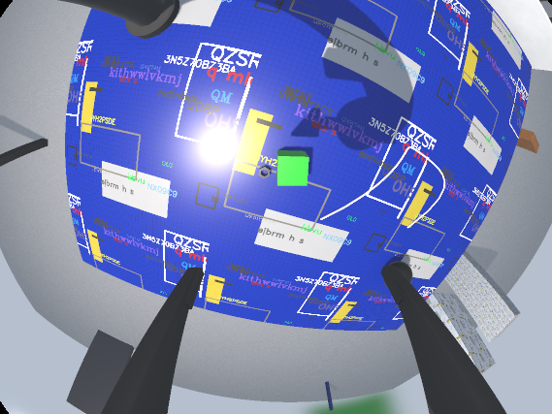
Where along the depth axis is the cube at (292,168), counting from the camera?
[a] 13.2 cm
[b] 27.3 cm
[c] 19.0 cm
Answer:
[b] 27.3 cm
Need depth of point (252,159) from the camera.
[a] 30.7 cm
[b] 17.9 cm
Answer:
[a] 30.7 cm
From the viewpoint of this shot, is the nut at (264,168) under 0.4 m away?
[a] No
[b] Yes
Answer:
[b] Yes
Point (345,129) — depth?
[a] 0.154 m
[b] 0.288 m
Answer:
[b] 0.288 m
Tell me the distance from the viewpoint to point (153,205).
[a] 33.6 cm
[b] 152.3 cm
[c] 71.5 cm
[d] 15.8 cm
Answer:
[a] 33.6 cm
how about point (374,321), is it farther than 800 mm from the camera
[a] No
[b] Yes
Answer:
[a] No
